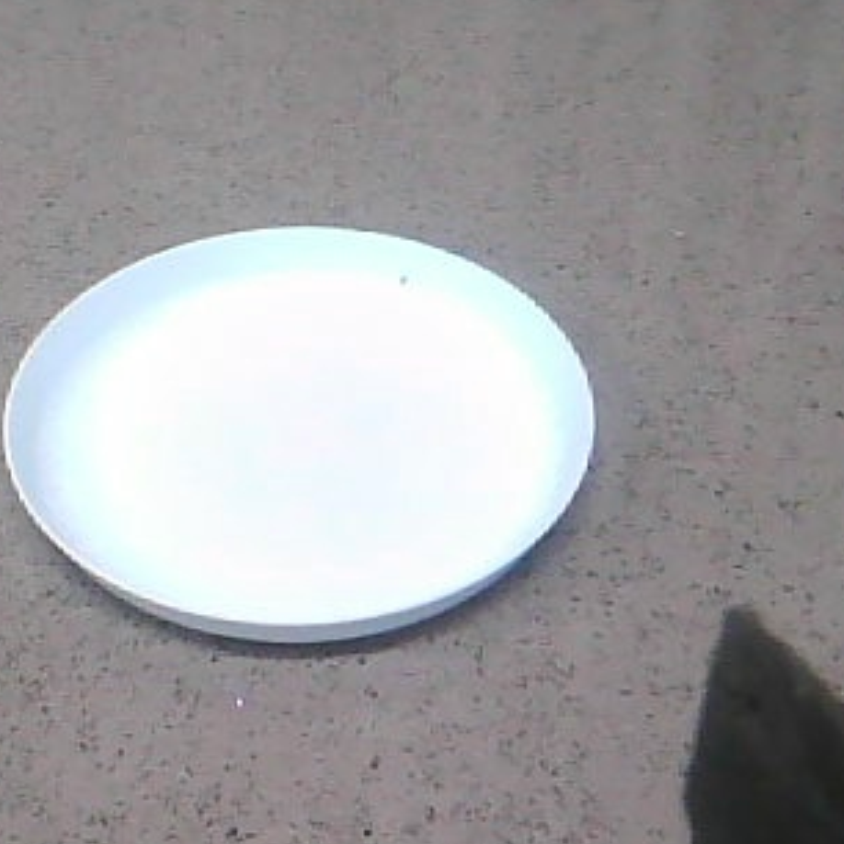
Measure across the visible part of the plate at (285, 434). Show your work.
Physical span ≈ 17.9 cm
Edges: (6, 434), (591, 434)
Span in pixels = 591 - 6 = 585 px
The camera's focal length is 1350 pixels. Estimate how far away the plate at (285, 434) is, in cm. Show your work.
Distance = focal length × physical span / span in pixels = 1350 × 17.9 / 585 = 41.3 cm
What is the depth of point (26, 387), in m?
0.432
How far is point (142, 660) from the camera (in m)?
0.376
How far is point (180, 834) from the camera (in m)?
0.335
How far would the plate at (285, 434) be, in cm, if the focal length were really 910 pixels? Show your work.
Distance = focal length × physical span / span in pixels = 910 × 17.9 / 585 = 27.8 cm
